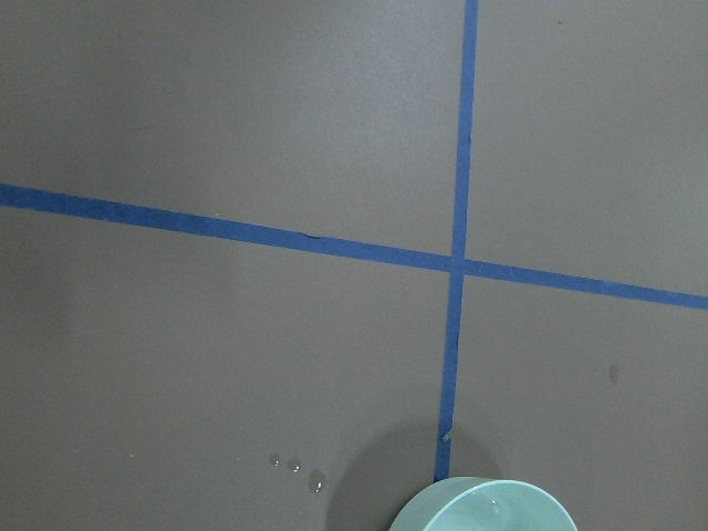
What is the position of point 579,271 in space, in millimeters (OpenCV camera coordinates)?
(156, 3, 355)

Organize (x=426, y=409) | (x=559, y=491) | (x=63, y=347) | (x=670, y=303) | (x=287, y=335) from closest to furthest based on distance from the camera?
1. (x=63, y=347)
2. (x=287, y=335)
3. (x=426, y=409)
4. (x=559, y=491)
5. (x=670, y=303)

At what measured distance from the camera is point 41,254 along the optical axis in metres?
0.244

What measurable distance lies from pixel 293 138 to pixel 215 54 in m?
0.060

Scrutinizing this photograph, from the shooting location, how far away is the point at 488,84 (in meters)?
0.338

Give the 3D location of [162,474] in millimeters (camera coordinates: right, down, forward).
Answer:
(-96, 103, 256)

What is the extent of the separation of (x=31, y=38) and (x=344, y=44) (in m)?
0.163

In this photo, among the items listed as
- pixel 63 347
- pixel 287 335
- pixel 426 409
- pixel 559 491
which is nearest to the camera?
pixel 63 347

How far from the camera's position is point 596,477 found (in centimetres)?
35.0

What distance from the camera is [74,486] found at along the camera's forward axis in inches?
9.56

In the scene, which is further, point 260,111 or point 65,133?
point 260,111

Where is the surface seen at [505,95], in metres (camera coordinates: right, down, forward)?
(0.101, -0.115, 0.342)

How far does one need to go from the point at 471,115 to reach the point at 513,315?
0.133 meters

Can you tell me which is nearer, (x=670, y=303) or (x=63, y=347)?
(x=63, y=347)

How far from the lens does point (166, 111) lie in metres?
0.268

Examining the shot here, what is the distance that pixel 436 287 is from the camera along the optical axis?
1.038ft

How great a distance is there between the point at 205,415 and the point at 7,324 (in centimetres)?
10.2

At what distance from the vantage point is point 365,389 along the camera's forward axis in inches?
11.66

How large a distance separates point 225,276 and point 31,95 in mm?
126

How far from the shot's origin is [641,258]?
1.233 ft

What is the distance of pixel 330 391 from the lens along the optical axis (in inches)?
11.37

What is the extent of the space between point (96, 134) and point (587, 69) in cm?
32.6
